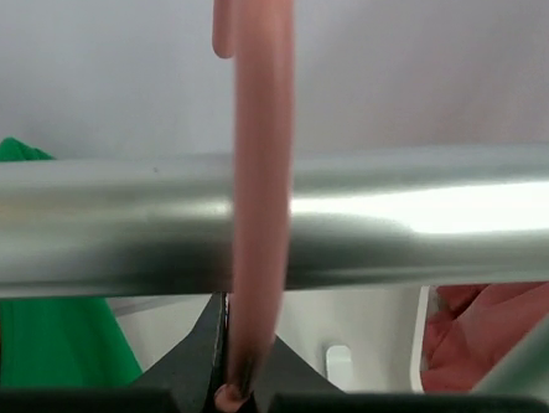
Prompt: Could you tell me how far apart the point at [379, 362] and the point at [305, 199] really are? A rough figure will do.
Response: roughly 561 mm

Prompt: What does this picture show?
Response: A close-up of a shiny silver metal bar with a blurry pinkish strip in front of it, and green and red fabric behind.

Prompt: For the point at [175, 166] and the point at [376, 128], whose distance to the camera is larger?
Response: the point at [376, 128]

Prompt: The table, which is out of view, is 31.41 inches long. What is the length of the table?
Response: The table is 31.41 inches long.

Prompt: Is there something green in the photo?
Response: Yes, on the left.

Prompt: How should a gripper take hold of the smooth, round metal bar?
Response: Close the jaws firmly around it.

